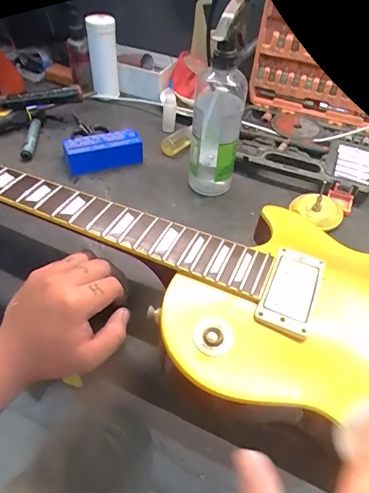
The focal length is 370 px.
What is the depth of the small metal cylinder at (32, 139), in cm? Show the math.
Edges: (38, 118), (24, 162)
True size ≈ 7.4 cm
Size in pixels = √((38 − 24)² + (162 − 118)²) = 46 px
Distance = focal length × true size ÷ size in pixels = 370 × 7.4 ÷ 46 = 59.5 cm
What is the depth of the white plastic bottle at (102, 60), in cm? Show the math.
Edges: (99, 14), (106, 97)
True size ≈ 15.6 cm
Size in pixels = √((106 − 99)² + (97 − 14)²) = 83 px
Distance = focal length × true size ÷ size in pixels = 370 × 15.6 ÷ 83 = 69.5 cm
